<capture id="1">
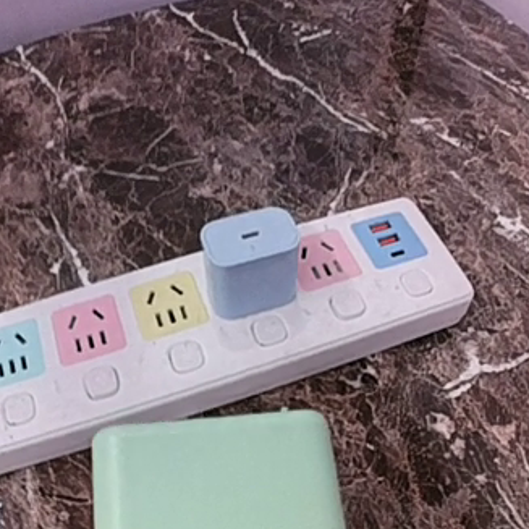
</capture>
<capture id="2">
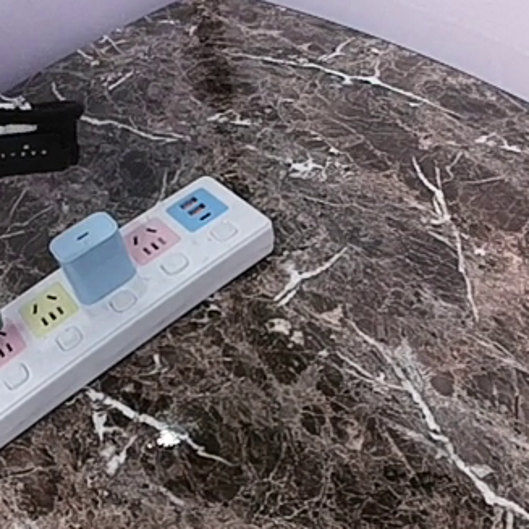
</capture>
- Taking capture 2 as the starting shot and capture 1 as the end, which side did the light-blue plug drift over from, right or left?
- Left
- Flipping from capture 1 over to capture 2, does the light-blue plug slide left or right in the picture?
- Left
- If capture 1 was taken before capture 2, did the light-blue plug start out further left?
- No
